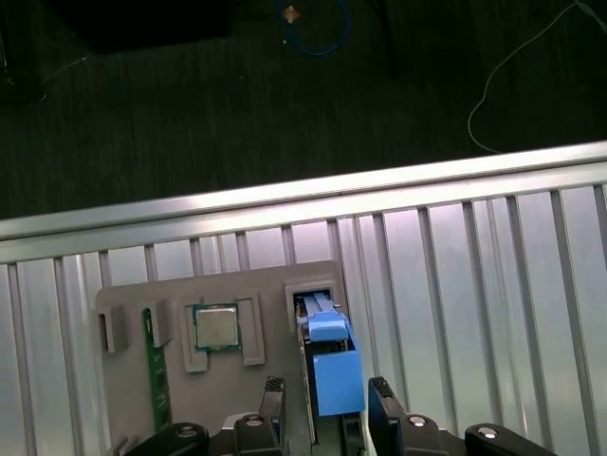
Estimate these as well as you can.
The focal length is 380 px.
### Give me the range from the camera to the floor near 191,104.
Approximately 1.121 m.

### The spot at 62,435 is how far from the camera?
0.311 m.

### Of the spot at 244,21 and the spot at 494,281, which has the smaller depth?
The spot at 494,281 is closest.

